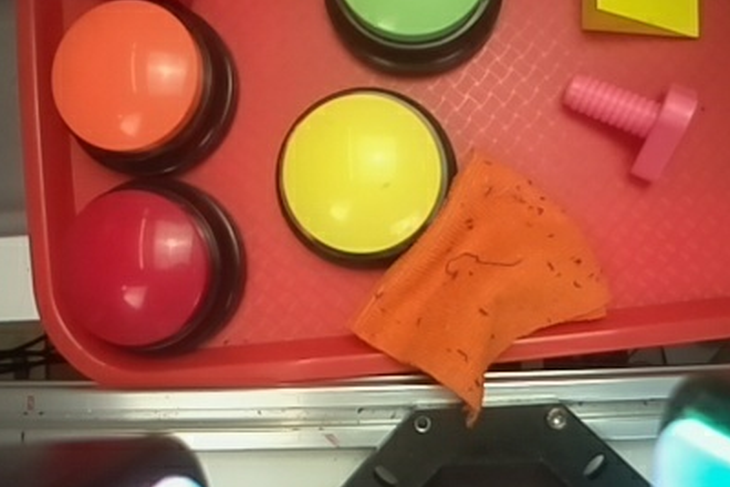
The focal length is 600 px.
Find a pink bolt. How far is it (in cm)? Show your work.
Location: (636, 113)
Edges: (569, 86), (679, 141)
Apparent span = sqrt((679 - 569)**2 + (141 - 86)**2) = 123 px
Real span ~ 6.0 cm
Distance from the camera = focal length * real span / apparent span = 600 * 6.0 / 123 = 29.3 cm
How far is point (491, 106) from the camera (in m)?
0.315
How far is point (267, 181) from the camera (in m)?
0.313
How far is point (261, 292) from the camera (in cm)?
31.0
